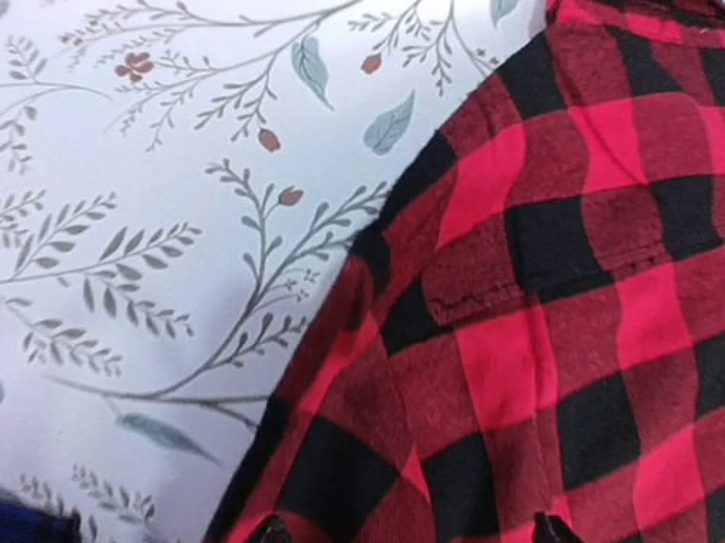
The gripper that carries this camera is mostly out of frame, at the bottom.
tell me up or down in the wrist image to point at the cloth at pixel (x=19, y=535)
Answer in a sentence.
Going by the hand-eye camera, the hand must shift toward the cloth at pixel (x=19, y=535) down.
How far apart sideways are the gripper tips and the flannel shirt at pixel (x=595, y=320), and in what direction? Answer in a sentence.
The lateral offset of the flannel shirt at pixel (x=595, y=320) from the gripper fingertips is 74 millimeters to the right.
Checking alignment with the cloth at pixel (x=19, y=535): does the arm go left or right? Answer in a sentence.
In the photo, the cloth at pixel (x=19, y=535) is found to the left of the gripper.
